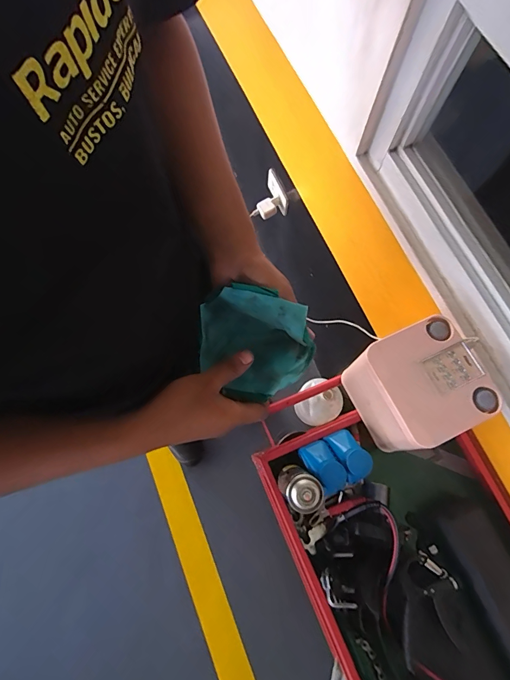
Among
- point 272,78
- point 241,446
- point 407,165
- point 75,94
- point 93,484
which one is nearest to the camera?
point 75,94

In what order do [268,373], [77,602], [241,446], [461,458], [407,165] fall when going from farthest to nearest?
[77,602] → [241,446] → [461,458] → [407,165] → [268,373]

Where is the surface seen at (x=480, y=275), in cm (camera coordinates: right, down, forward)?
(32.1, -9.1, 53.7)

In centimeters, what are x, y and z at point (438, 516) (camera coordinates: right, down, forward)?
(30.5, 29.5, 62.1)

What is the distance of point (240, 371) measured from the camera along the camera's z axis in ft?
1.311

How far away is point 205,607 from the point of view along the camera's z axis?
1188 millimetres

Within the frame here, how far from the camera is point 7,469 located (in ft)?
1.078

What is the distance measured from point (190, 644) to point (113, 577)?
0.514 m

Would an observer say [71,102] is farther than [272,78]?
No

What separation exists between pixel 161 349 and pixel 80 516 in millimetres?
2039

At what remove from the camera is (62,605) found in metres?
1.635

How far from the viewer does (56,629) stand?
153.6 centimetres

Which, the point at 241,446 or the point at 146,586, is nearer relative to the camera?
the point at 241,446

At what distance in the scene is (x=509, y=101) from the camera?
766mm

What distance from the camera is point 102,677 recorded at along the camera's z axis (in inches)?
54.47

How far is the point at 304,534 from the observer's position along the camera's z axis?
0.615 meters

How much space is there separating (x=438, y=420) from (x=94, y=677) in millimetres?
1689

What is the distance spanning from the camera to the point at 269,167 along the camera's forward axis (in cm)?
107.3

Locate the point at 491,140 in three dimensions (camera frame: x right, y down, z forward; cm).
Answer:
(52.1, -43.9, 83.5)

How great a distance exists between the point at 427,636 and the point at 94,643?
1.508m

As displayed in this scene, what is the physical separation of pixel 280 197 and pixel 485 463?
0.823 metres

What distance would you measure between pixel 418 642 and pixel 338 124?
34.27 inches

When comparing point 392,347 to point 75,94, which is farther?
point 392,347
